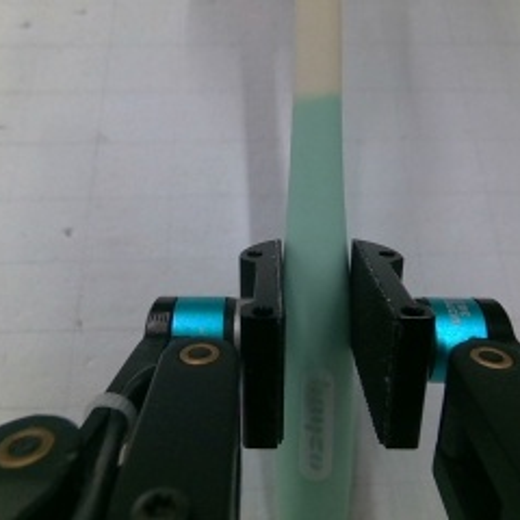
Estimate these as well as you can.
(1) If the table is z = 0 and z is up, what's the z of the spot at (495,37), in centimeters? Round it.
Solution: 0
